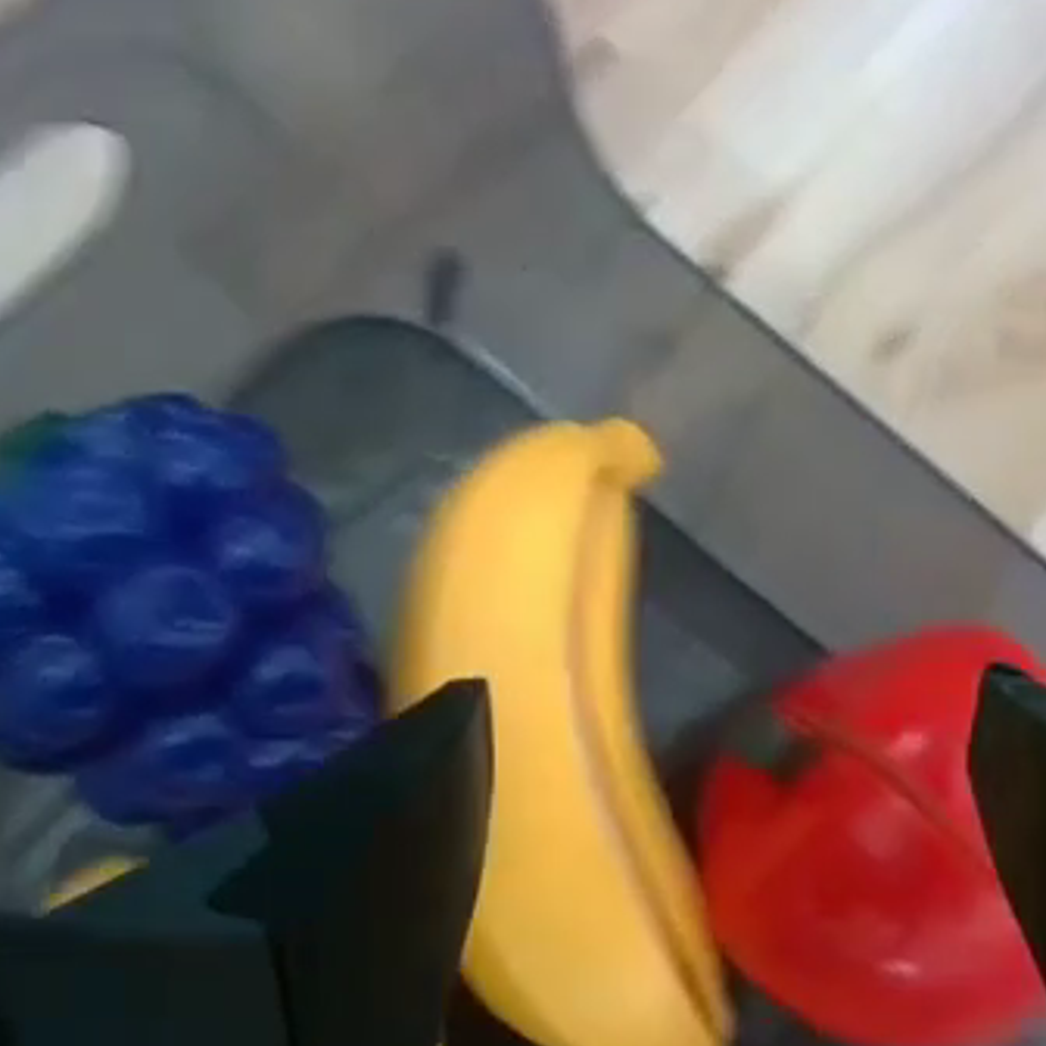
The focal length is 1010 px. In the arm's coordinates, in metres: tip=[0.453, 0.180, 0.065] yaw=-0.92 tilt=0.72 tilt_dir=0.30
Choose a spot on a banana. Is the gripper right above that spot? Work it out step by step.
Banana: at (546, 720)
Going straight down, the gripper lands at: (651, 747)
Error right in the image: about -0.015 m
Error up in the image: about 0.003 m
Image right, in the arm's axes = (cos(yaw), sin(yaw)) = (cos(-0.92), sin(-0.92)) = (0.606, -0.796)
Image up, in the arm's axes = (-sin(yaw), cos(yaw)) = (0.796, 0.606)
Move = error right * image right + error up * image up = -0.015 * (0.606, -0.796) + 0.003 * (0.796, 0.606) = (-0.007, 0.014) m
Goal = tip + move = (0.453, 0.180) + (-0.007, 0.014) = (0.446, 0.194) m
Length of the move = sqrt((-0.007)^2 + 0.014^2) = 0.016 m
Lined up (within 0.02 m)? 0.016 < 0.02, so yes
